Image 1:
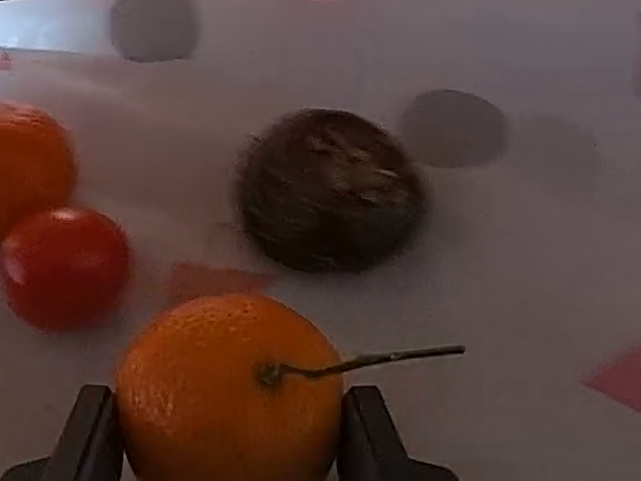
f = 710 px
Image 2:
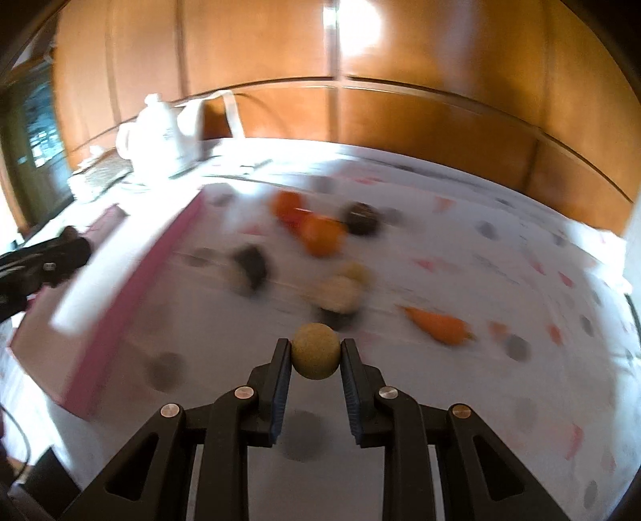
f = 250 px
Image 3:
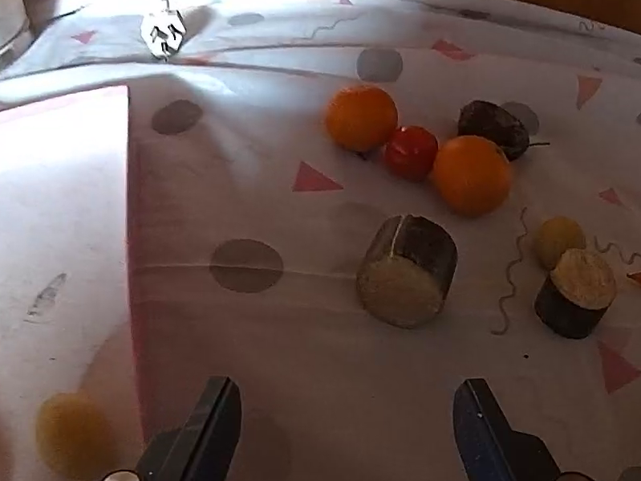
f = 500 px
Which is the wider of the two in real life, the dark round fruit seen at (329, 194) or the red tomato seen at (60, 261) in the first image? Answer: The dark round fruit.
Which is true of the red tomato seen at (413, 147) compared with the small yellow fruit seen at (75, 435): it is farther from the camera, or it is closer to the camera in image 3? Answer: Farther.
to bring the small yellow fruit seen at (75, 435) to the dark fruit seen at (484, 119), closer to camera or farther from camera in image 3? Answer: Farther.
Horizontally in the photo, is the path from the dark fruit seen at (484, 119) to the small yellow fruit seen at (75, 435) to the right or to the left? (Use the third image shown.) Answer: Left.
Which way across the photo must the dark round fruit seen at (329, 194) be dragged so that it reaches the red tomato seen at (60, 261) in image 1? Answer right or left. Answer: Left.
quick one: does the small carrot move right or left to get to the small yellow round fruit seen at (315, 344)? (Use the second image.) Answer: Left.
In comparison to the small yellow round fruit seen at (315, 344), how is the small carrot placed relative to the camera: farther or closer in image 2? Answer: Farther.
